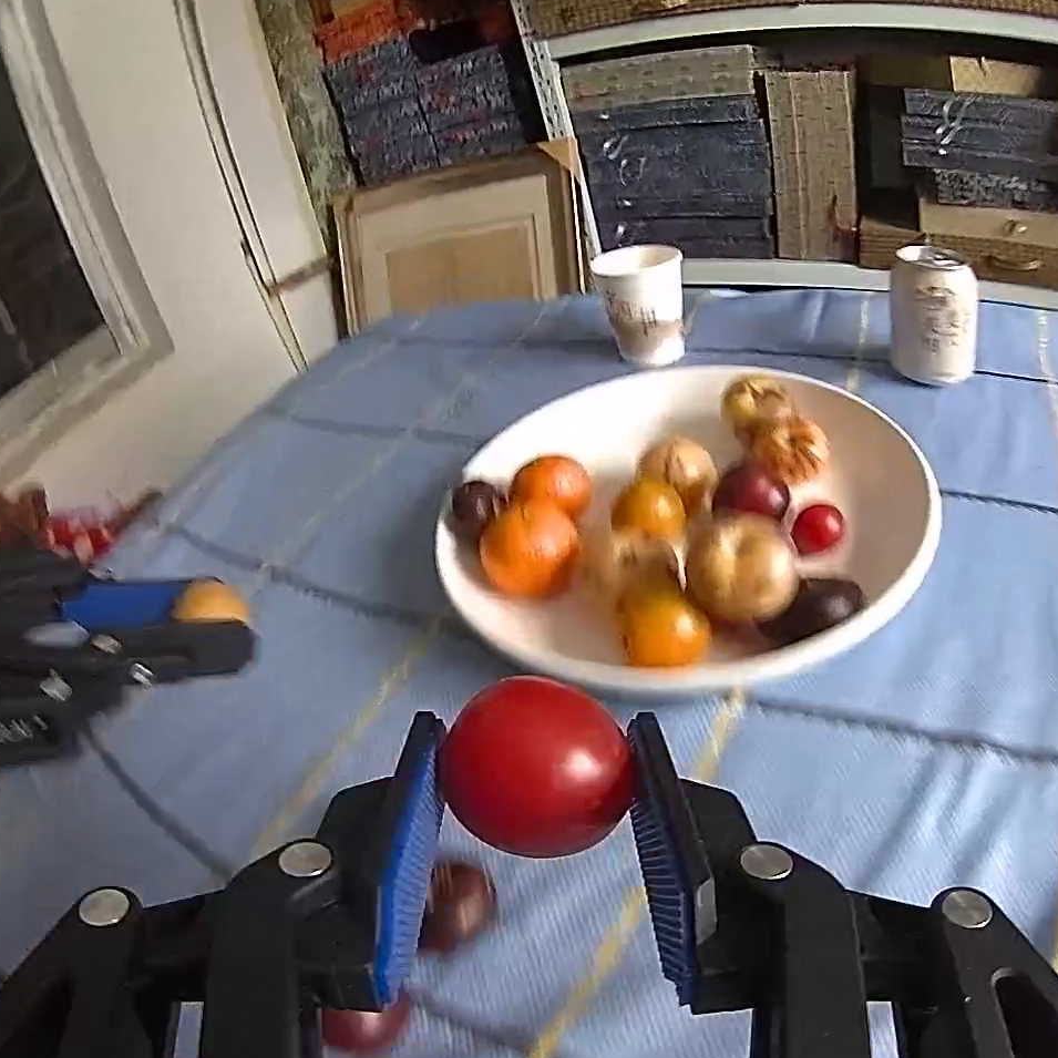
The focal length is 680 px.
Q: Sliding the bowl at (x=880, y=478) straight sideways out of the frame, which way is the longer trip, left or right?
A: left
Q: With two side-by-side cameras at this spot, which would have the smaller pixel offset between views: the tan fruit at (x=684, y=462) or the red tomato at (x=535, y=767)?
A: the tan fruit
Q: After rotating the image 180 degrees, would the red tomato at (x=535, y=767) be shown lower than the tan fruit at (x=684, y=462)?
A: no
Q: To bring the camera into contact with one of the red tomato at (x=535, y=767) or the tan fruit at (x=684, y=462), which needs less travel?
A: the red tomato
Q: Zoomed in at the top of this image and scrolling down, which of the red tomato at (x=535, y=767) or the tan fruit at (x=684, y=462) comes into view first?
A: the tan fruit
